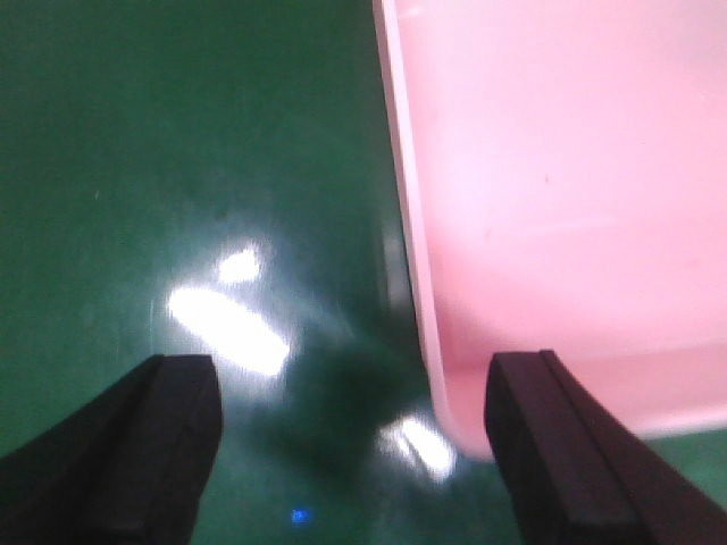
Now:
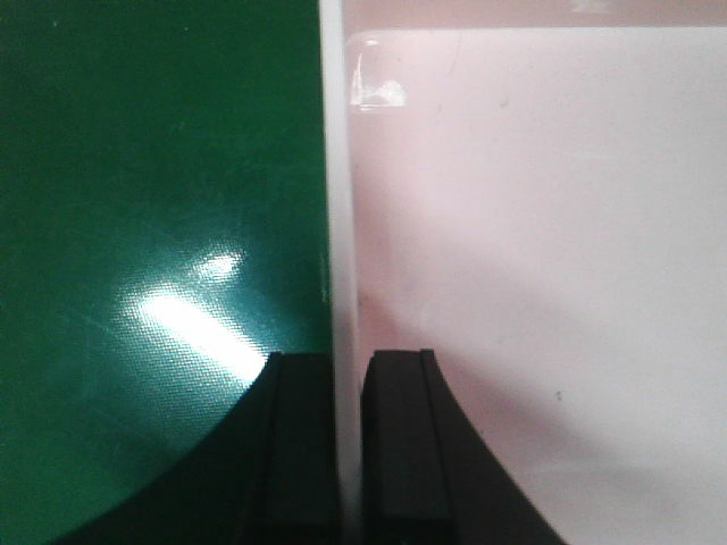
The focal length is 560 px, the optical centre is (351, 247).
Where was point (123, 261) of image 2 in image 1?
[234, 120]
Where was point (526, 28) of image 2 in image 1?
out of view
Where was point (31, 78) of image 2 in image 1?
[154, 0]
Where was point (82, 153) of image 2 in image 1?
[196, 48]
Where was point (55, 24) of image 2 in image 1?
out of view
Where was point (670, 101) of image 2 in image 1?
out of view
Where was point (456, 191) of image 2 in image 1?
[467, 45]
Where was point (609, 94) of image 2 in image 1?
out of view
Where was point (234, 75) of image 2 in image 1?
out of view
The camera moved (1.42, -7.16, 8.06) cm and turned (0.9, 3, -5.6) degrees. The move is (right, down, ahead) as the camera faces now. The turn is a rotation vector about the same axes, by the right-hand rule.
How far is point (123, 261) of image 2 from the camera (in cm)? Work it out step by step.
In image 1: (234, 120)
Lens distortion: small
With the camera's turn undone = (234, 120) rotated by (-0.9, -3, 5.6) degrees = (216, 115)
Parallax in y = 115 - 261 = -146 px
Pixels from centre = 115 - 247 = -132 px
Depth = (focal length × move down - pixels from centre × move ahead) / parallax = (560 × (-7.16) - (-132) × 8.06) / (-146) = (-4009.6 - (-1063.92)) / (-146) = -2945.68 / (-146) = 20.2 cm
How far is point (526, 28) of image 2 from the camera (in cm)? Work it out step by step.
In image 1: out of view, so can't triangulate
Estimated depth ≈ 21.6 cm
